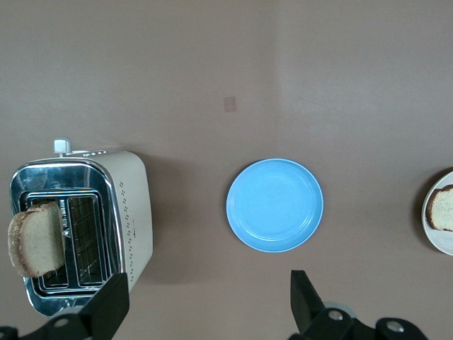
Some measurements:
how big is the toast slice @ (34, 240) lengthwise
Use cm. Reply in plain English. I'd put the toast slice @ (34, 240) at 9.8 cm.
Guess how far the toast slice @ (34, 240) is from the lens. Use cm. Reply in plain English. Roughly 37.3 cm from the viewpoint.
